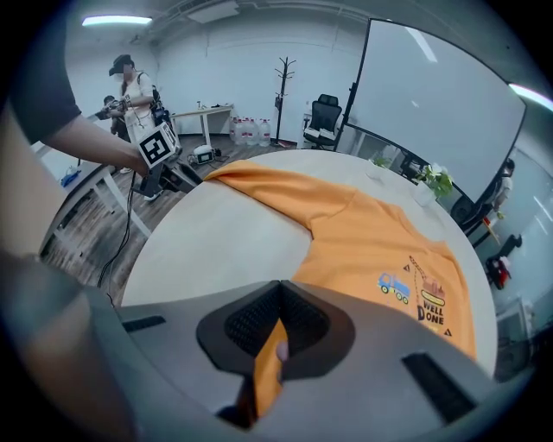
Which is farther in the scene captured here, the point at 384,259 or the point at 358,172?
the point at 358,172

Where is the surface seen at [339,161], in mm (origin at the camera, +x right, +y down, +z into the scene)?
(205, -198, 421)

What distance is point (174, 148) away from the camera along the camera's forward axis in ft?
0.708

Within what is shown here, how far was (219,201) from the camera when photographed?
0.711 feet

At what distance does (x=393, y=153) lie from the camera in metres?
2.081

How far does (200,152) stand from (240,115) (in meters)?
1.470

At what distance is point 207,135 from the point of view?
2022mm

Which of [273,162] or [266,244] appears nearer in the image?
[266,244]

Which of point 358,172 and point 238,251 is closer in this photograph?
point 238,251

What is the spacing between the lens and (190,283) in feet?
0.402

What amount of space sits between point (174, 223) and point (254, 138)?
284.7cm

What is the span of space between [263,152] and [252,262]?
2487mm

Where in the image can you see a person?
(134,82)

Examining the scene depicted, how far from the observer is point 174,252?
14.3 centimetres

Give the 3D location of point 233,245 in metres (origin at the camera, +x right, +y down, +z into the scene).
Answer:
(-0.063, 0.038, 0.164)

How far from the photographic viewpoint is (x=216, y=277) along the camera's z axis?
0.133m

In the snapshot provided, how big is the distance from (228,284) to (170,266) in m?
0.083

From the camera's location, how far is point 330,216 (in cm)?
19.9
